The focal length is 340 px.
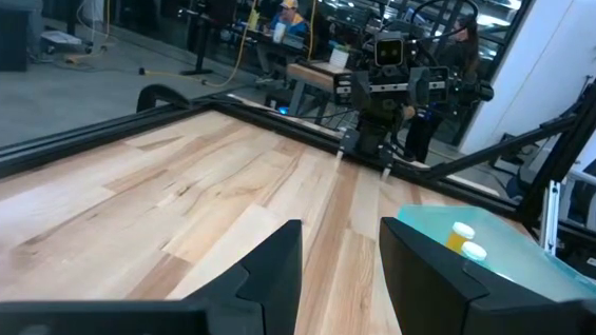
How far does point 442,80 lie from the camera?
0.543 metres

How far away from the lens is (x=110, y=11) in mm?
4556

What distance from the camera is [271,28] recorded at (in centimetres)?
372.1

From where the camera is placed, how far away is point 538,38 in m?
3.768

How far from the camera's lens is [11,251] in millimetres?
288

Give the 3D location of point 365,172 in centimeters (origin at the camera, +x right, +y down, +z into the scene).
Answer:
(14.2, 1.0, 71.2)

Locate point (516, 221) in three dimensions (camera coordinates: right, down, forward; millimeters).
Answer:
(472, 117, 715)

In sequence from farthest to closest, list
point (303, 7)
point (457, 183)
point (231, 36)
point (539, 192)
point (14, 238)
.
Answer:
1. point (231, 36)
2. point (303, 7)
3. point (457, 183)
4. point (539, 192)
5. point (14, 238)

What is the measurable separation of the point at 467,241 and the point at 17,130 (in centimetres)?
267.9

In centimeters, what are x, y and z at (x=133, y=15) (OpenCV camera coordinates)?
(-220.9, -204.8, 466.6)

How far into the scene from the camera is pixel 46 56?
352.2 cm

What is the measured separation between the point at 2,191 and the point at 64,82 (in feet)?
11.161

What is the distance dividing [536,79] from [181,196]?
4.665m

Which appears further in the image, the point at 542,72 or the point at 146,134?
the point at 542,72

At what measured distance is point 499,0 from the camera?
388.9 centimetres

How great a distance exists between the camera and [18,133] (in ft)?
7.057

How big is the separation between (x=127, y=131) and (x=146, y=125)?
0.046m

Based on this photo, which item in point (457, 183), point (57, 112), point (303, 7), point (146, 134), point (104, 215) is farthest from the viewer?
point (303, 7)

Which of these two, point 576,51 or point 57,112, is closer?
point 57,112

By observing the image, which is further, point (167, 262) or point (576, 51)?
point (576, 51)

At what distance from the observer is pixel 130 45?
4619mm

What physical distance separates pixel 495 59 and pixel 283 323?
4840mm

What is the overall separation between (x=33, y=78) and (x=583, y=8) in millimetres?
5477
